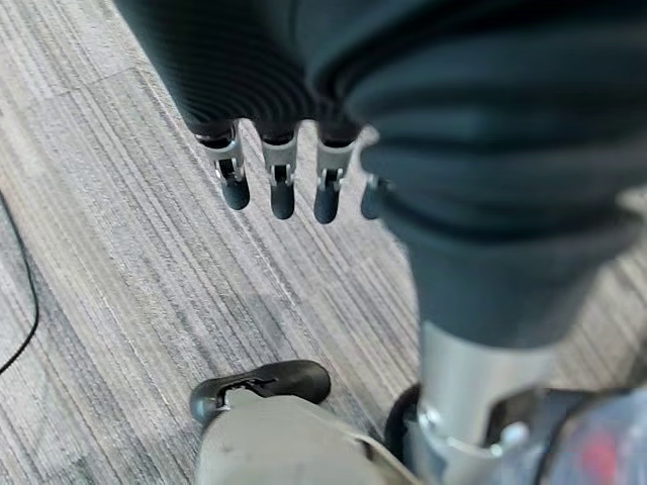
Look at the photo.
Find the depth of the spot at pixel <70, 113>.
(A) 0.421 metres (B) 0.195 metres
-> (A)
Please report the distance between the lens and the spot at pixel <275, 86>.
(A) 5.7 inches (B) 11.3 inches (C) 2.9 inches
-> (C)
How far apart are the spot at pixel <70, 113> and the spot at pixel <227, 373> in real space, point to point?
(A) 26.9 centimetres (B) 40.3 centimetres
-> (B)
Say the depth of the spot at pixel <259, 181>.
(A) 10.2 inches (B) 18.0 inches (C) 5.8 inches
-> (B)
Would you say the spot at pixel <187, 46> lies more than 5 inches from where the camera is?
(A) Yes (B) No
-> (B)
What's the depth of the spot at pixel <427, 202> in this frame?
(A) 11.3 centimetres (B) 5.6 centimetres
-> (B)
